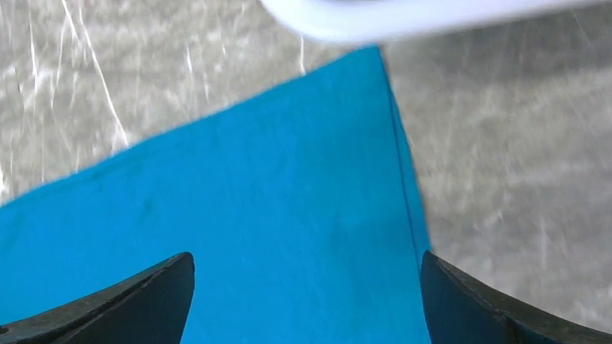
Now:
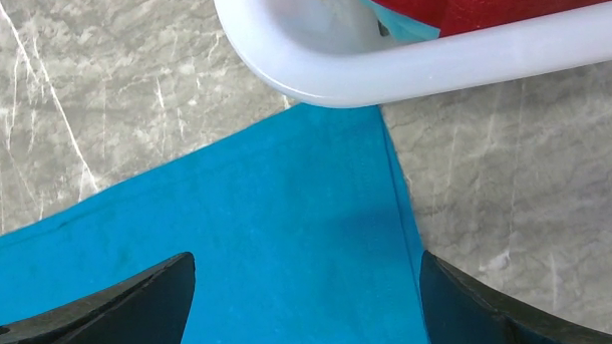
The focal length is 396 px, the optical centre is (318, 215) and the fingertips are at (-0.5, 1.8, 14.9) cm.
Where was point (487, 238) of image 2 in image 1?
[481, 198]
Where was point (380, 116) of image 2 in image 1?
[387, 82]
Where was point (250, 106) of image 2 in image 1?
[269, 72]
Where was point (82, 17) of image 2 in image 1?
out of view
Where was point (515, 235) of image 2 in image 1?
[508, 196]
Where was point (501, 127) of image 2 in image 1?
[498, 96]
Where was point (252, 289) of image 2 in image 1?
[262, 241]
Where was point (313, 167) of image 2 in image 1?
[324, 129]
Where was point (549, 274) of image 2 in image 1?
[539, 234]
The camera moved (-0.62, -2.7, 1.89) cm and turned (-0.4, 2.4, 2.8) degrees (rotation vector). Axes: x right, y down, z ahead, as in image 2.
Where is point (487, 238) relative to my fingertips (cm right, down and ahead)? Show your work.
Same point in image 1: (481, 198)
Lens distortion: small
Without the rotation = (481, 198) rotated by (0.4, -2.4, -2.8) degrees = (461, 188)
Parallax in y = 188 − 238 = -50 px
Pixels from centre = 188 − 215 = -27 px
Depth = (focal length × move down − pixels from centre × move ahead) / parallax = (396 × (-2.7) − (-27) × 1.89) / (-50) = (-1069.2 − (-51.03)) / (-50) = -1018.17 / (-50) = 20.4 cm
Right of the camera = (x − centre x) × depth / focal length = (487 − 318) × 20.4 / 396 = 8.7 cm
Down from the camera = (y − centre y) × depth / focal length = (238 − 215) × 20.4 / 396 = 1.2 cm
Offset = (right, down, depth) − fingertips = (8.7, 1.2, 20.4) − (-0.5, 1.8, 14.9) = (9.2, -0.6, 5.5) cm
Between the fingers? no
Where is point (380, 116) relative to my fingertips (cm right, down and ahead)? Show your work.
Same point in image 1: (387, 82)
Lens distortion: small
Without the rotation = (387, 82) rotated by (0.4, -2.4, -2.8) degrees = (364, 77)
Parallax in y = 77 − 116 = -39 px
Pixels from centre = 77 − 215 = -138 px
Depth = (focal length × move down − pixels from centre × move ahead) / parallax = (396 × (-2.7) − (-138) × 1.89) / (-39) = (-1069.2 − (-260.82)) / (-39) = -808.38 / (-39) = 20.7 cm
Right of the camera = (x − centre x) × depth / focal length = (380 − 318) × 20.7 / 396 = 3.2 cm
Down from the camera = (y − centre y) × depth / focal length = (116 − 215) × 20.7 / 396 = -5.2 cm
Offset = (right, down, depth) − fingertips = (3.2, -5.2, 20.7) − (-0.5, 1.8, 14.9) = (3.7, -7.0, 5.8) cm
Between the fingers? no
